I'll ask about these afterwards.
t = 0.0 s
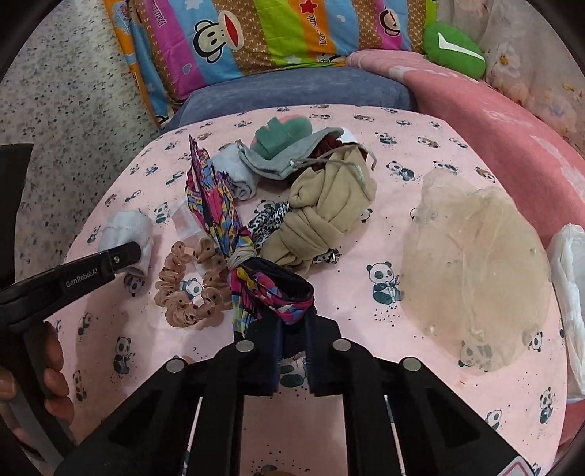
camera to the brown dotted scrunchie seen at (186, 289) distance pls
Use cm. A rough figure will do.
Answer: 17 cm
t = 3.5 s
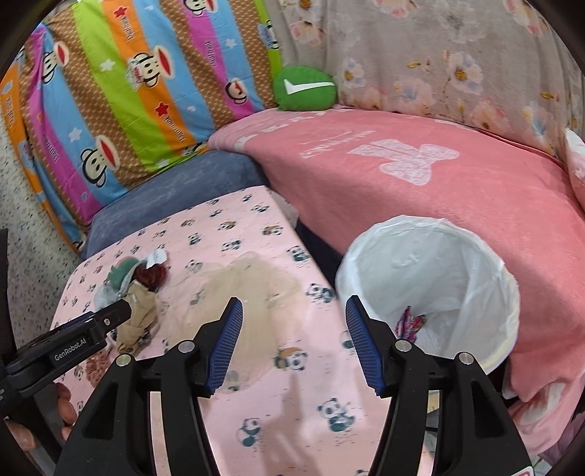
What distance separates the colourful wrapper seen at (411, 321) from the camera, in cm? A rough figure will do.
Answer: 43 cm
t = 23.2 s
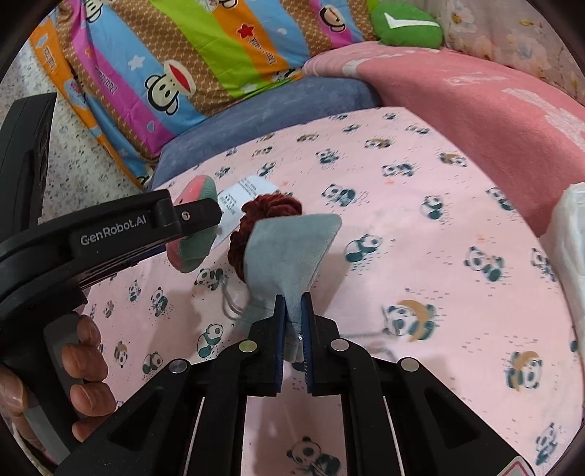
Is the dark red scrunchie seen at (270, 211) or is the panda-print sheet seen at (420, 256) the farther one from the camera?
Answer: The dark red scrunchie
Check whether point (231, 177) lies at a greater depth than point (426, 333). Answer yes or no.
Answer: Yes
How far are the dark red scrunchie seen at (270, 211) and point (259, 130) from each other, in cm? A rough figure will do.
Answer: 42 cm
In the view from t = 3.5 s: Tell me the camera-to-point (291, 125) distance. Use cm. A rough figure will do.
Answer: 81 cm
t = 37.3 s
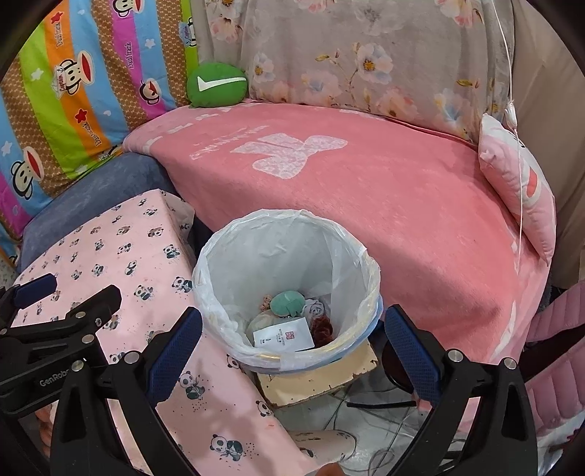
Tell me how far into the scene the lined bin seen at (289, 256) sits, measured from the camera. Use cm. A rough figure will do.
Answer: 44 cm
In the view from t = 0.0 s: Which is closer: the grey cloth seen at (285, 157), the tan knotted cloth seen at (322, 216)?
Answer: The tan knotted cloth
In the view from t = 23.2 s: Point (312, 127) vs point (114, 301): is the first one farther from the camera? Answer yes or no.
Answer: Yes
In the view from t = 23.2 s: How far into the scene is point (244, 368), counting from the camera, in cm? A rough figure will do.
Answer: 7 cm
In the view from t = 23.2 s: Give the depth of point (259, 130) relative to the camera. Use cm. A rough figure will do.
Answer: 52 cm
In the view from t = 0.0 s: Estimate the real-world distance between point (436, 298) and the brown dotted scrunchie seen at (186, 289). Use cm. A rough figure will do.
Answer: 20 cm
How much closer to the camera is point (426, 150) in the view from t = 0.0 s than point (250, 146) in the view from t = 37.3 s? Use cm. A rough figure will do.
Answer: 28 cm
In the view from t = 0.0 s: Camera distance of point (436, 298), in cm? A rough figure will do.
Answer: 14 cm
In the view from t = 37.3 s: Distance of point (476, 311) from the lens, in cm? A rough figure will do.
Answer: 25 cm
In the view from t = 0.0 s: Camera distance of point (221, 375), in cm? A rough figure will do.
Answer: 6 cm
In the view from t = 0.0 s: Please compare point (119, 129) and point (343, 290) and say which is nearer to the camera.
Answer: Point (343, 290)
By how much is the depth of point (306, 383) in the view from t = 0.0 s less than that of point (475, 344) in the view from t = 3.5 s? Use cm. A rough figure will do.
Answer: 11 cm
